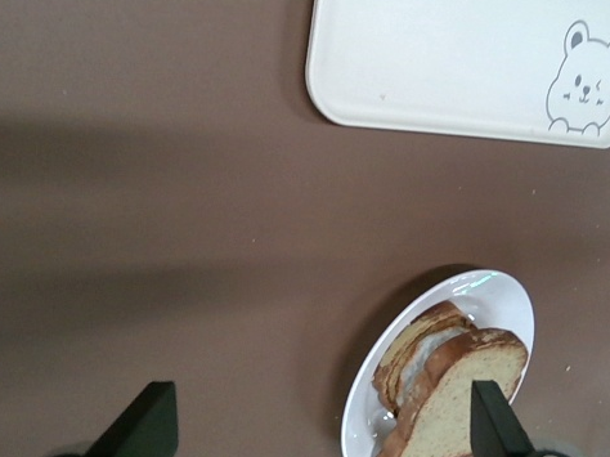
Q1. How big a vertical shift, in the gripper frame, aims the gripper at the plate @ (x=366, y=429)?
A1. 0.152 m down.

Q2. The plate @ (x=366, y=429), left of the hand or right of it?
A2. Right.

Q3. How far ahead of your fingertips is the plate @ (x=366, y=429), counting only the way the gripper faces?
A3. 0.245 m.

